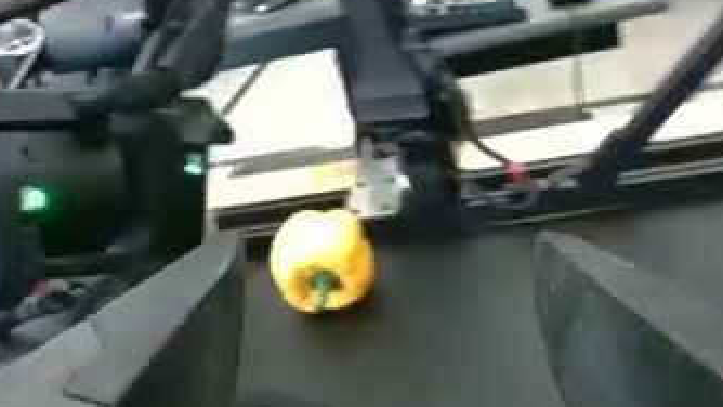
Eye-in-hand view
Which is at a greater distance from the camera, the point at <542, 81> or the point at <392, 366>? Answer: The point at <542, 81>.
does the camera sit more than 30 centimeters from the point at <572, 143>
(yes/no) Answer: Yes.
How much distance separates the camera from the point at <468, 239>? I need it in centimetres. Answer: Approximately 61.4 centimeters.
So how far away from us is the point at <94, 234> in this picture? I need it in centimetres. Answer: Approximately 25.3 centimeters.
Can you tell how far the point at <481, 165> is from the camera? I need it in centimetres. Answer: Approximately 69.2 centimeters.
The point at <576, 340> is how far from the camera? I need it in centimetres. Answer: Approximately 9.4 centimeters.
